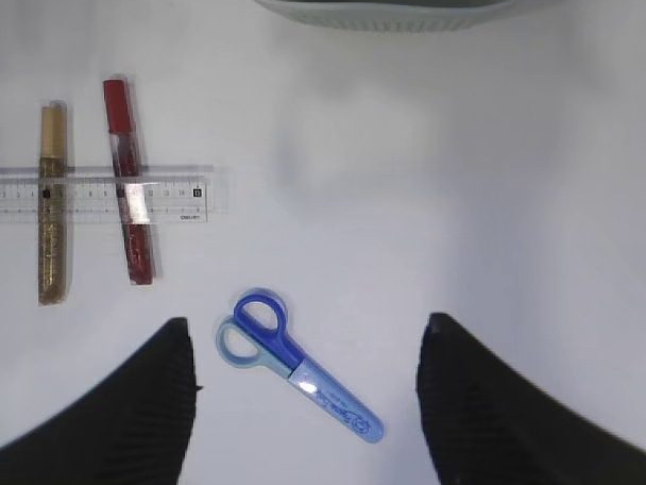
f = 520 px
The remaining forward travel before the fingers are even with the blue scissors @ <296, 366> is 16.3 cm.
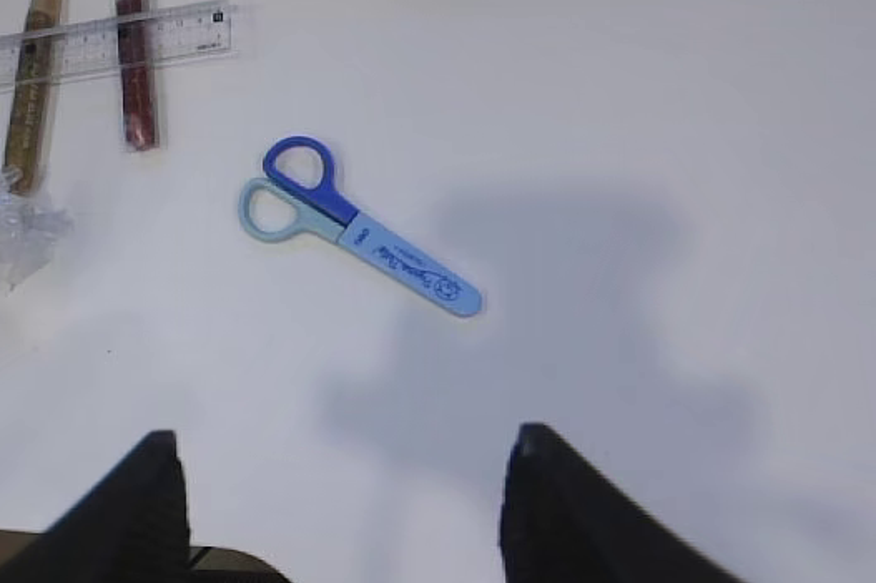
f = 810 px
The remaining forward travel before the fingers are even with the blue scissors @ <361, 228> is 23.8 cm.
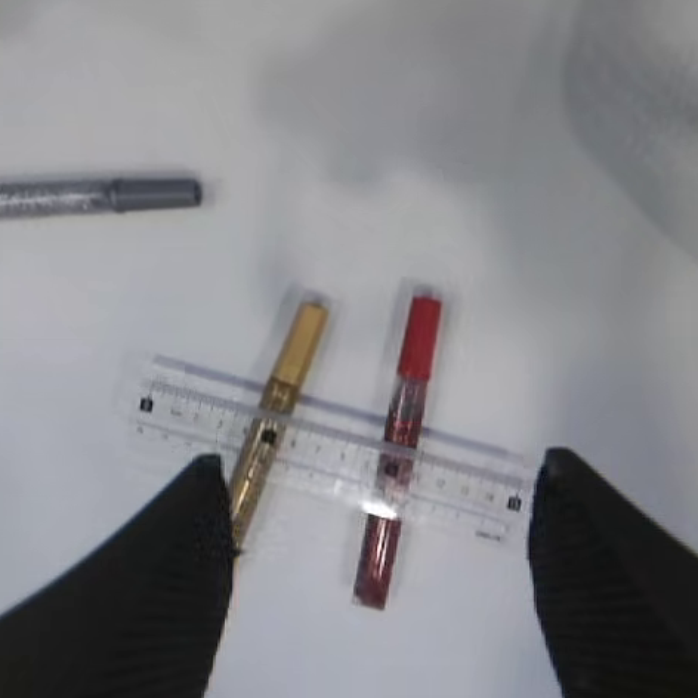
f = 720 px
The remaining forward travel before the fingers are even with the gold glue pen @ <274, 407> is 15.3 cm.
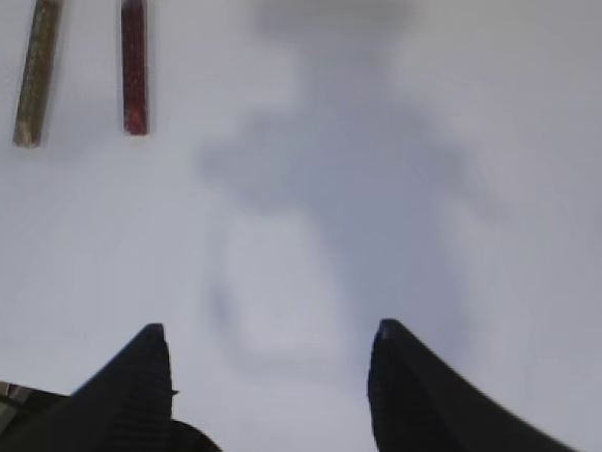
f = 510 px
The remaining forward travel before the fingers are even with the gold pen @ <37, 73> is 24.4 cm.
